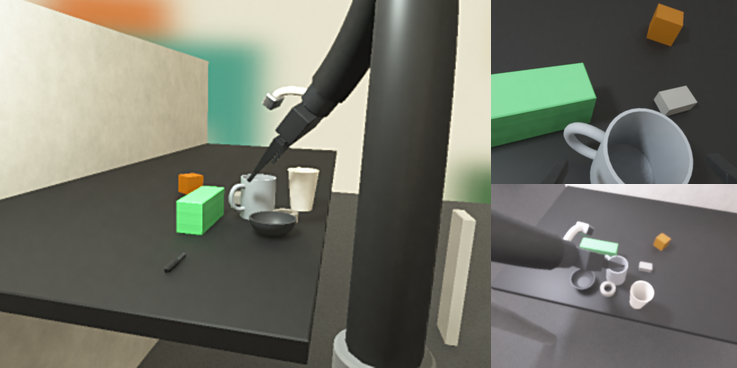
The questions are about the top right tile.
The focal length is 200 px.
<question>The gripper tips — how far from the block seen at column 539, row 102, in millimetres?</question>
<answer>109 millimetres.</answer>
